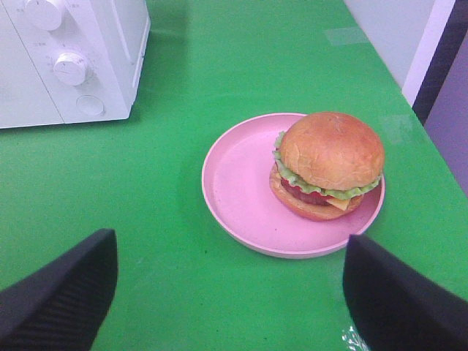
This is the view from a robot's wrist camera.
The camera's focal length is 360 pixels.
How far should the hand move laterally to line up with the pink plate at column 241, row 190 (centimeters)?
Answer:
1.5 cm right
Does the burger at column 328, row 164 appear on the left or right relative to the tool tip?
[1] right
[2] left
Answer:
[1] right
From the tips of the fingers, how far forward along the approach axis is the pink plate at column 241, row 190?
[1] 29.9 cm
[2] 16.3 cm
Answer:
[1] 29.9 cm
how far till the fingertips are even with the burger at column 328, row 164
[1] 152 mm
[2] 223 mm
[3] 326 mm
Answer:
[2] 223 mm
